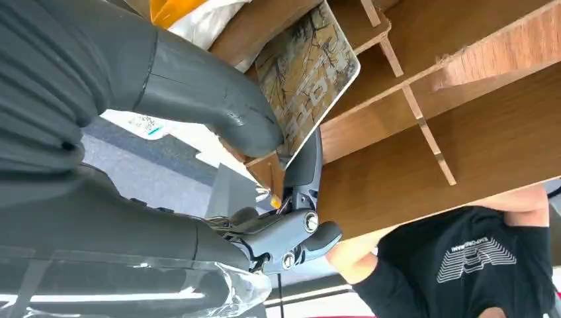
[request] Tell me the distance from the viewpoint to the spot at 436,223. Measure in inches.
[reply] 28.6
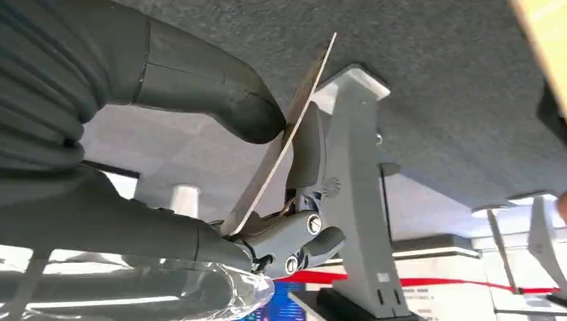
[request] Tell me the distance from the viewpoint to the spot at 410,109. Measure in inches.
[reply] 61.5
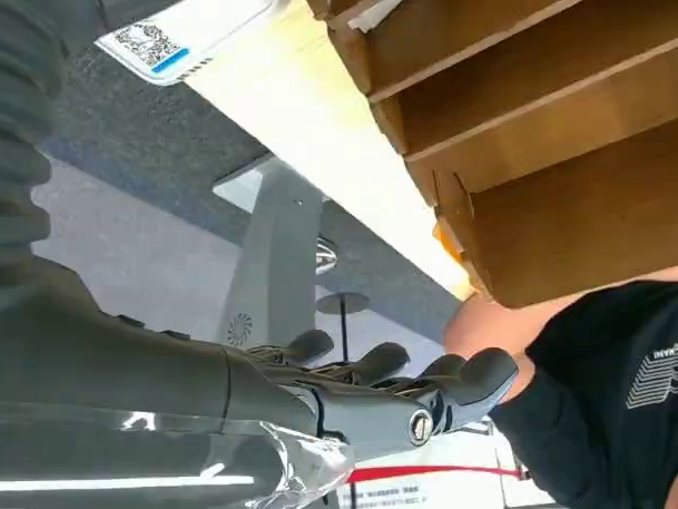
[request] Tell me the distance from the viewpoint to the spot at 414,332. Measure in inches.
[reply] 118.2
